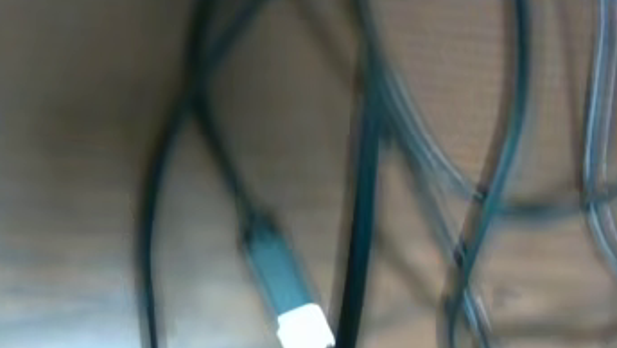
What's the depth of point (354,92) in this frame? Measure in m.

About 0.201 meters

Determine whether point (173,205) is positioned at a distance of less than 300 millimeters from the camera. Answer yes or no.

Yes

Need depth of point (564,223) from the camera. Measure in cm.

About 23.0 centimeters

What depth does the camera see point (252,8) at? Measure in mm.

About 189 millimeters

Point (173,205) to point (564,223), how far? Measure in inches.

About 5.8 inches

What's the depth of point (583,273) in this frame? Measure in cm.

About 23.2 centimeters

